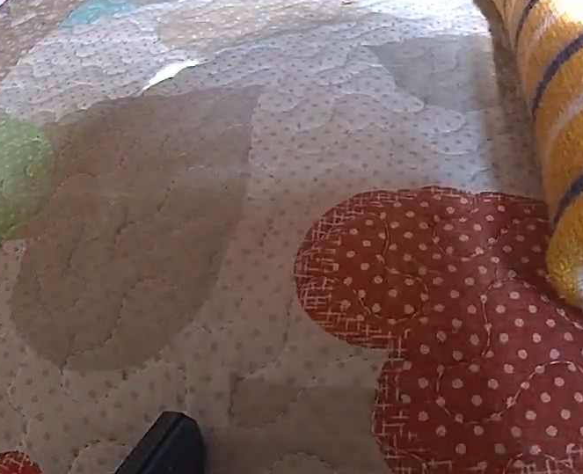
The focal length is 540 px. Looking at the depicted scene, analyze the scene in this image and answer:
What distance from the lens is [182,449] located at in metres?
0.096

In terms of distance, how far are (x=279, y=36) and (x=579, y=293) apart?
194 millimetres

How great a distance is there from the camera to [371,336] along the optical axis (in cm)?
11.8

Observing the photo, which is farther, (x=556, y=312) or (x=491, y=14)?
(x=491, y=14)

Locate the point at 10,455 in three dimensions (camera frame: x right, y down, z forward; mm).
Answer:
(-67, 47, 104)

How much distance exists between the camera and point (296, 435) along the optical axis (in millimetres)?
103

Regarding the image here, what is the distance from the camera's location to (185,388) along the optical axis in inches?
4.52

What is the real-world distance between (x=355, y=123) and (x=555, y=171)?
0.283ft

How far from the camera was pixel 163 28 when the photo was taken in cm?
27.3

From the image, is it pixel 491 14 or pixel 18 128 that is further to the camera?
pixel 491 14

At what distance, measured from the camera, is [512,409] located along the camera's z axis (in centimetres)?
9.9

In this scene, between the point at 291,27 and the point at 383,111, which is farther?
the point at 291,27

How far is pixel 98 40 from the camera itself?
0.895 feet

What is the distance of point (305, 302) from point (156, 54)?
175 millimetres

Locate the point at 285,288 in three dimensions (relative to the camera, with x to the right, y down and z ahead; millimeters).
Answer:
(-2, 13, 133)

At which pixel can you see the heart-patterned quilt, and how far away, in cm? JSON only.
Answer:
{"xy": [175, 200], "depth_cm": 16.5}

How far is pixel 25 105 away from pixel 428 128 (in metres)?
0.184

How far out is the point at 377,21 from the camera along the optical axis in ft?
0.825
